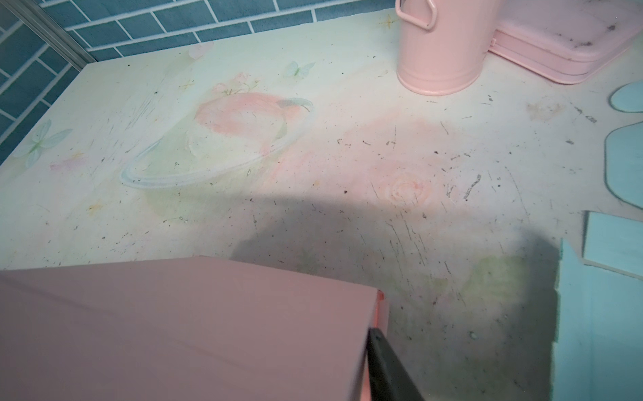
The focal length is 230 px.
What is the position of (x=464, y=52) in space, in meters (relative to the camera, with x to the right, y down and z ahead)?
(0.136, -0.131, 0.221)

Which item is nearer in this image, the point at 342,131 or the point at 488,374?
the point at 488,374

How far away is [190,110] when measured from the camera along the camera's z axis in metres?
0.362

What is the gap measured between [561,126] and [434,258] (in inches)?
6.67

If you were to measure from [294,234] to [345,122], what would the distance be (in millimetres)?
139

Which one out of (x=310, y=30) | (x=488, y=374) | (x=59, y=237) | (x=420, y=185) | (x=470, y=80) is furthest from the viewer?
(x=310, y=30)

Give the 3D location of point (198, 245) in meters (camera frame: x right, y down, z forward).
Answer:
(-0.128, 0.044, 0.240)

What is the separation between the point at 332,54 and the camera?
0.343 m

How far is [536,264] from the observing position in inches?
6.37

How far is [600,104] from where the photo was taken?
0.210m

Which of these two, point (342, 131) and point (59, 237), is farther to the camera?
point (59, 237)

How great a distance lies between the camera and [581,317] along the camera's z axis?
0.456 feet

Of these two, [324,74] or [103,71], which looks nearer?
[324,74]

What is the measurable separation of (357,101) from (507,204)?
0.611ft

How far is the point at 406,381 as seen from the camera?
0.065 metres

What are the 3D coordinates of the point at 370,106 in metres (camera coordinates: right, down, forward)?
(0.059, -0.104, 0.276)

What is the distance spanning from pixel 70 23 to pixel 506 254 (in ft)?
2.766

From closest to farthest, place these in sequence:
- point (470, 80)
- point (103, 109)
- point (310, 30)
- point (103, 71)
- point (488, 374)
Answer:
1. point (488, 374)
2. point (470, 80)
3. point (310, 30)
4. point (103, 109)
5. point (103, 71)

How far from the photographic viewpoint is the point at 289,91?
0.326m

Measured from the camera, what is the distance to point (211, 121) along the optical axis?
0.336 m

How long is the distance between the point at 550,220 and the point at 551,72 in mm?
151

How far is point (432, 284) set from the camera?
0.564ft

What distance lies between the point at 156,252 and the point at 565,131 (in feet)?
1.364
